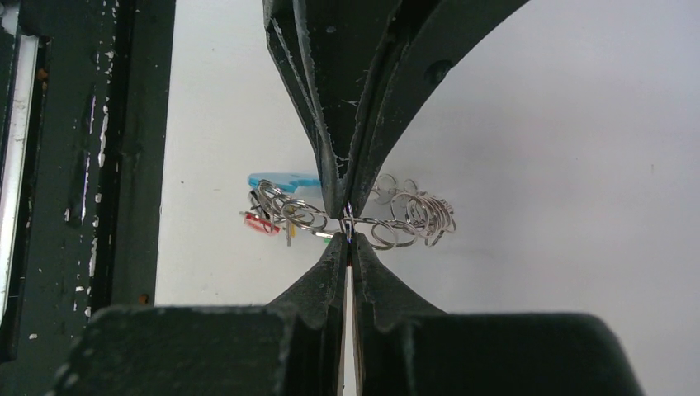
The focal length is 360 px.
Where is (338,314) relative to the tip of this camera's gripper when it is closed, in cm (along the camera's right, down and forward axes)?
(-0.1, 0.6, -7.9)

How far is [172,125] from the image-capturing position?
28.2 cm

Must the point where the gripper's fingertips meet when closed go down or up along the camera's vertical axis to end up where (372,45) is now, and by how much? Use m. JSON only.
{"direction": "up", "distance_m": 0.052}

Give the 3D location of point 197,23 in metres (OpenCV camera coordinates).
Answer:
(-0.131, -0.147, 0.297)

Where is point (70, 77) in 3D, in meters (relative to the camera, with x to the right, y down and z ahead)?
(-0.213, -0.092, 0.265)

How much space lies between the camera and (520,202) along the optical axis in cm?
36.0

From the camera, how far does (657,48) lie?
1.455 feet

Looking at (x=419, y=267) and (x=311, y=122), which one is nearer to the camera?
(x=311, y=122)

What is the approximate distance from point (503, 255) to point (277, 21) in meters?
0.31

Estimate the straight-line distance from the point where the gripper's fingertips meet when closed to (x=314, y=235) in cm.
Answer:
15.5

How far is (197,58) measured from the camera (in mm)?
293

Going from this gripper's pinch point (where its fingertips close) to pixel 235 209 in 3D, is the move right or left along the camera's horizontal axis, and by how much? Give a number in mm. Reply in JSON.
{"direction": "left", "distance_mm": 93}

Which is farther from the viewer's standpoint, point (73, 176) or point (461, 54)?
point (73, 176)

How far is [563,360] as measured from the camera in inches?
1.22

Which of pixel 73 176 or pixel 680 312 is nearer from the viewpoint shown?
pixel 73 176

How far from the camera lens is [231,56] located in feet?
0.99

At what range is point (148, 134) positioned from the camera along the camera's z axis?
0.28 m

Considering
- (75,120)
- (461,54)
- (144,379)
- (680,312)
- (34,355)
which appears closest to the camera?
(144,379)

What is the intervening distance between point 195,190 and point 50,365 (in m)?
0.15

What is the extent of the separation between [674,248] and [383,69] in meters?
0.49

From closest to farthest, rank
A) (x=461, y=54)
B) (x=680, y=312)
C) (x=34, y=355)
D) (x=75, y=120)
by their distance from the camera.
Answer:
(x=461, y=54)
(x=34, y=355)
(x=75, y=120)
(x=680, y=312)

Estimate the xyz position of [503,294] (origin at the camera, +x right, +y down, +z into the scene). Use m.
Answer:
(0.145, 0.093, 0.341)

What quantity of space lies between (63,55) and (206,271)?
0.20 metres

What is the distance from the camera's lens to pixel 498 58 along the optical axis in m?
0.38

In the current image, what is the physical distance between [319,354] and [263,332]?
0.060ft

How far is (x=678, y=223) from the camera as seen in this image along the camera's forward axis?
1.362ft

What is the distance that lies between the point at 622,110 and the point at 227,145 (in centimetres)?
44.4
